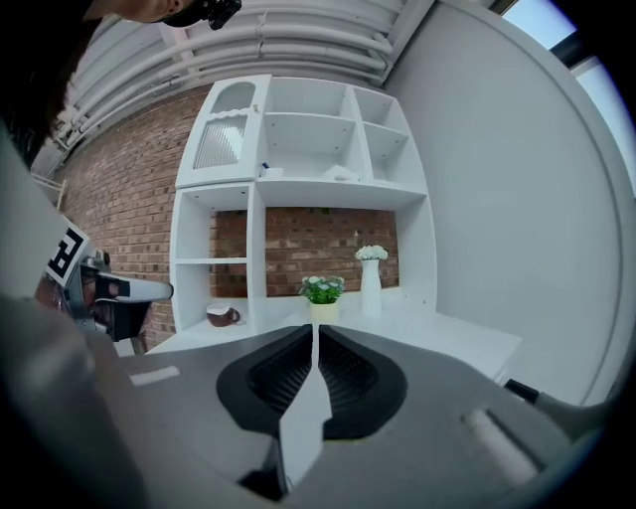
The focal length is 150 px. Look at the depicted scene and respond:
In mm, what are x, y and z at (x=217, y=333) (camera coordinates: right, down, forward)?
(-323, 265, 401)

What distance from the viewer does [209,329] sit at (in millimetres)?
418

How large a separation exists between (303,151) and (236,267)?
27.45 inches

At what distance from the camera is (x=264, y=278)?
1.983ft

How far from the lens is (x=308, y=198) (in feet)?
1.97

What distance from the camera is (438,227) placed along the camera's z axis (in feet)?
1.66

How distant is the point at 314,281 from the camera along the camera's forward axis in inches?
21.02

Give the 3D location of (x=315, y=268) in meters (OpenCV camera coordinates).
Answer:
(-0.005, 0.085, 0.765)

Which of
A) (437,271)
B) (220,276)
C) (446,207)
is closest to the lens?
(446,207)

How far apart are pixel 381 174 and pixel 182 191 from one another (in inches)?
37.27

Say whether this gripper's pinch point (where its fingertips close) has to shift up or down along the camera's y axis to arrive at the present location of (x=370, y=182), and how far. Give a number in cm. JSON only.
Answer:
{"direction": "up", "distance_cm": 30.6}

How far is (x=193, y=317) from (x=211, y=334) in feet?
0.41

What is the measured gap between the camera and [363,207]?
0.72 metres

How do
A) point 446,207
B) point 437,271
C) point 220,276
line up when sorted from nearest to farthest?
point 446,207
point 437,271
point 220,276

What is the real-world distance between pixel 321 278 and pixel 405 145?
75.6cm

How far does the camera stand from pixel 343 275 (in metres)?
0.79

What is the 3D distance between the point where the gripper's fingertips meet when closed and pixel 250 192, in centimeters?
44.8

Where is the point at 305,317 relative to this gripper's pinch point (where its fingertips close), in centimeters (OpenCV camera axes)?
(-3.8, 21.4, 47.6)

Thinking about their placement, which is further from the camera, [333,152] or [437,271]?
[333,152]

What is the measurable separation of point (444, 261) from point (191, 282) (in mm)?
970

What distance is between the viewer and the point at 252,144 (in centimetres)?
42.3

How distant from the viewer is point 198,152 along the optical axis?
39.9 cm

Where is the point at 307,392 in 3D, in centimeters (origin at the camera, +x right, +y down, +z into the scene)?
(-1.7, 26.0, 21.9)

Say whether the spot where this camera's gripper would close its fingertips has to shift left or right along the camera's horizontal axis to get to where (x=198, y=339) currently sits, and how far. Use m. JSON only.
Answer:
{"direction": "left", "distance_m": 0.356}

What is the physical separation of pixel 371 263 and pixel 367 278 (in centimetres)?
6.6

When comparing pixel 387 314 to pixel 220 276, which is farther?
pixel 220 276

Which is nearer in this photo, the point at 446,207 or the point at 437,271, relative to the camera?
the point at 446,207
